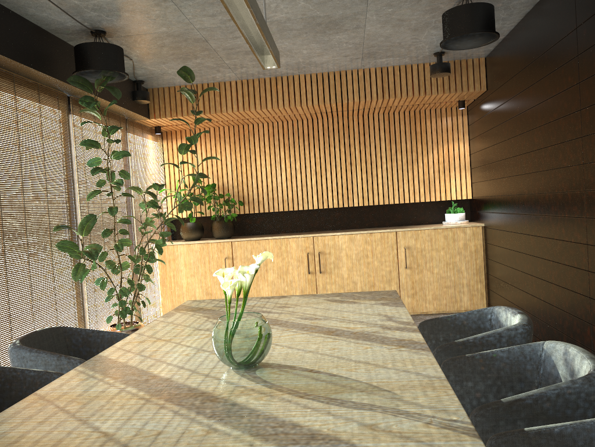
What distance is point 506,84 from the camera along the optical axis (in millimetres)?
6007

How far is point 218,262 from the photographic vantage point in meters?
7.81

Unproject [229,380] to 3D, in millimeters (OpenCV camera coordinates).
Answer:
(-303, 700, 2303)

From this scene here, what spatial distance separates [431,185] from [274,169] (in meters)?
2.49

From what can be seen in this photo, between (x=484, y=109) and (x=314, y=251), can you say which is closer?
(x=484, y=109)

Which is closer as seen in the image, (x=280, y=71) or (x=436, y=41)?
(x=436, y=41)

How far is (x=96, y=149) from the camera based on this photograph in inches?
244

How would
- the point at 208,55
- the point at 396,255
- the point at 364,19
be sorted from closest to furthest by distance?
the point at 364,19 < the point at 208,55 < the point at 396,255

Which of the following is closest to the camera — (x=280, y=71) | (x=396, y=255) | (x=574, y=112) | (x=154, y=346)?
(x=154, y=346)

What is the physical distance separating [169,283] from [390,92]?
4.28 meters

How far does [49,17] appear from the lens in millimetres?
4552

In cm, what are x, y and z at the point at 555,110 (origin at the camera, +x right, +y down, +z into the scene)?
(235, -103, 469)

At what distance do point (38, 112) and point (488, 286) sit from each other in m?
6.10

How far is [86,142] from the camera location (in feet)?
17.1

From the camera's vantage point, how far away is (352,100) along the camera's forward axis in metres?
7.00

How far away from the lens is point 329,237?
763 cm

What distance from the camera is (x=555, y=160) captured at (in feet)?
15.7

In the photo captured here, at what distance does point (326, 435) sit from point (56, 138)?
4.75 metres

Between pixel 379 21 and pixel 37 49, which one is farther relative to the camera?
pixel 379 21

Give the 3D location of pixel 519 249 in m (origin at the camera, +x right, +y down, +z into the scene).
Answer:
(2.56, 0.30, 5.95)

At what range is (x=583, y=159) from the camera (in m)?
4.22

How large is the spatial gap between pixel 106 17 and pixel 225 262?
3970 mm

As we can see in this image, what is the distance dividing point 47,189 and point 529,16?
5.12 meters
